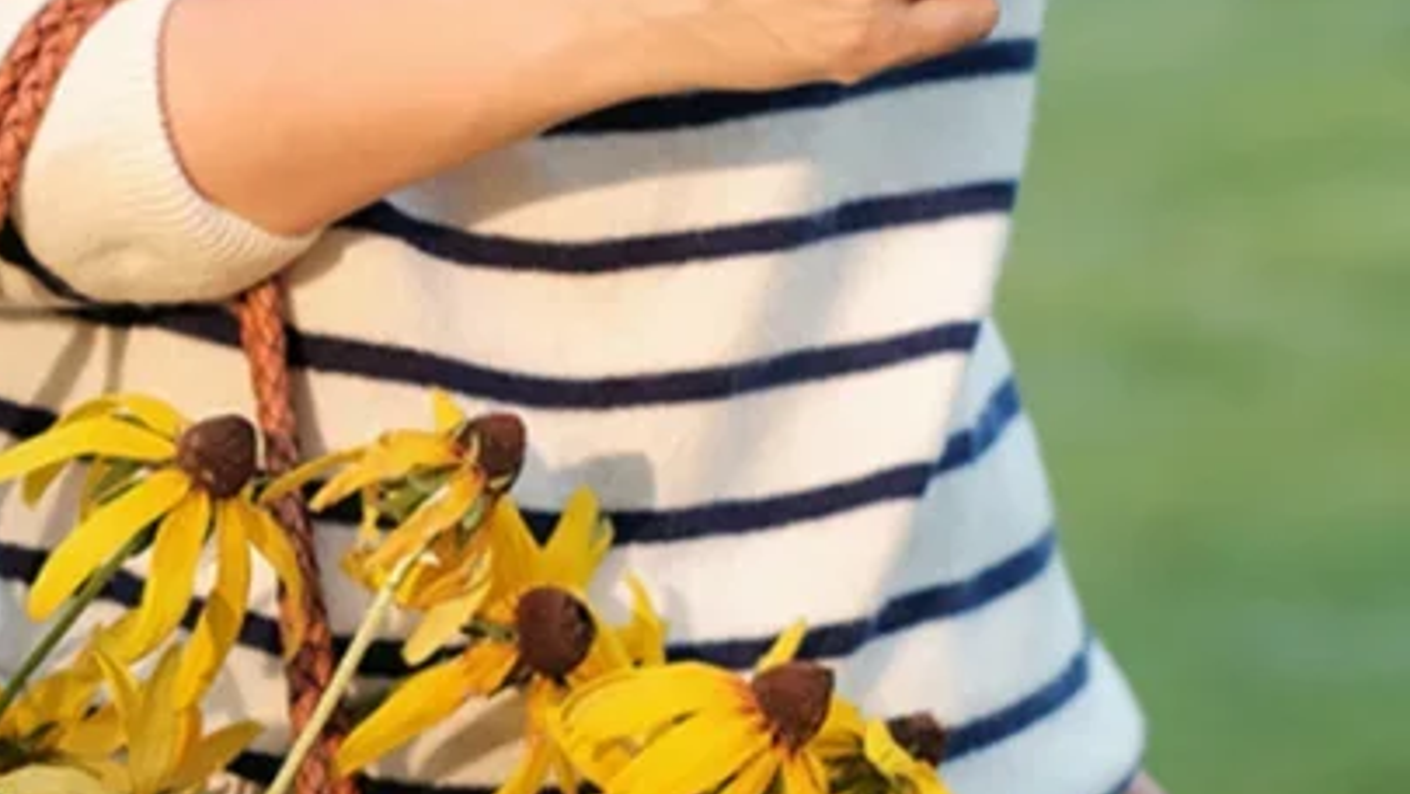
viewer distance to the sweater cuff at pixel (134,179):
186.6 cm
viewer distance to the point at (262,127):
184.9 cm
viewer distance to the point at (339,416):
195.8 cm
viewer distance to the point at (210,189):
186.7 cm
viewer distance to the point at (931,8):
179.5 cm
